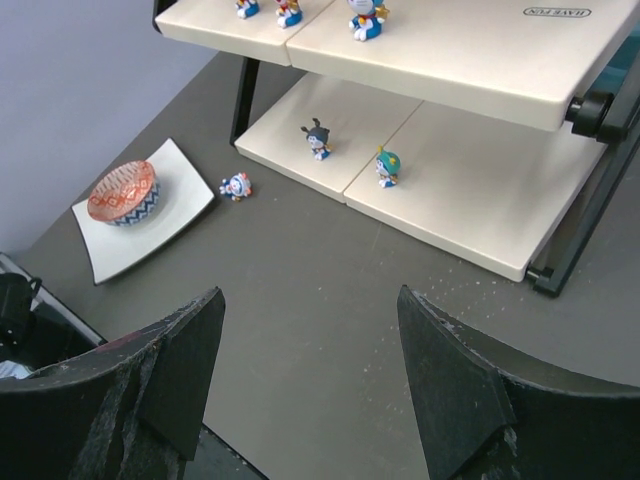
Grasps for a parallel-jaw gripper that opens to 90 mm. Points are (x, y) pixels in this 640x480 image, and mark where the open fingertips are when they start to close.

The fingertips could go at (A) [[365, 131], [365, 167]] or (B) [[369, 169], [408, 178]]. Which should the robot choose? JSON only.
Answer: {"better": "B", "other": "misses"}

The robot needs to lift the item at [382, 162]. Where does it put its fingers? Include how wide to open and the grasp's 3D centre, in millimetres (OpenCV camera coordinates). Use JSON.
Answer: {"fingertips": [[369, 176], [410, 166]], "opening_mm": 50, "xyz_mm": [85, -86, 473]}

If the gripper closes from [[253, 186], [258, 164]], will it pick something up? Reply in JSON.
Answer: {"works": false, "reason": "finger_hits_object"}

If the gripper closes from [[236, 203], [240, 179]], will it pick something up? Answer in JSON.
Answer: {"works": true}

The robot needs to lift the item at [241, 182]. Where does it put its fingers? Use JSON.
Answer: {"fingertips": [[215, 196], [261, 186]]}

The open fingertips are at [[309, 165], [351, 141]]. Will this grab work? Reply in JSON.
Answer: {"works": false, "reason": "misses"}

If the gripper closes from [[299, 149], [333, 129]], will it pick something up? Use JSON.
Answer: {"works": true}

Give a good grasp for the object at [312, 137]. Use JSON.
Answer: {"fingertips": [[315, 161], [326, 123]]}

